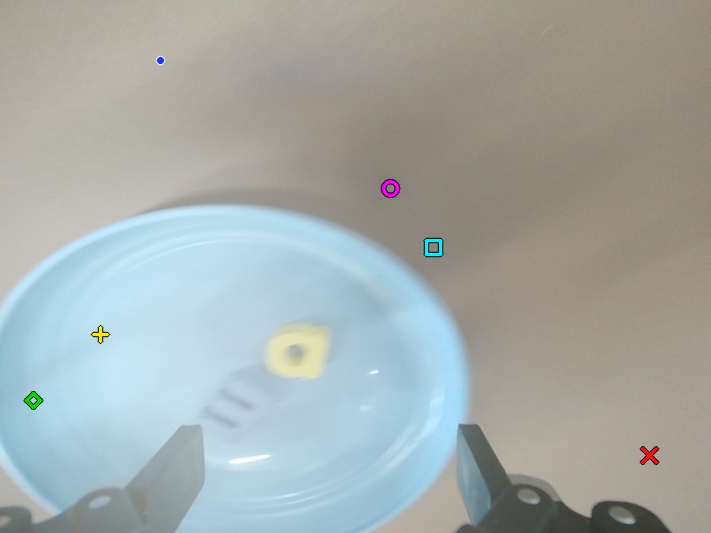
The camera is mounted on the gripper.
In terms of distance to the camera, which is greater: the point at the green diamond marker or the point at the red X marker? The point at the red X marker
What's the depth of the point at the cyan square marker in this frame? 18.8 cm
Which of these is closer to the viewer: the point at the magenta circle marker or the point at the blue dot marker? The point at the blue dot marker
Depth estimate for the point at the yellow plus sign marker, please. 18.0 cm
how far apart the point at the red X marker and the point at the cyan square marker 21.0 cm
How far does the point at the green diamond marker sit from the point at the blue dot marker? 14.9 cm
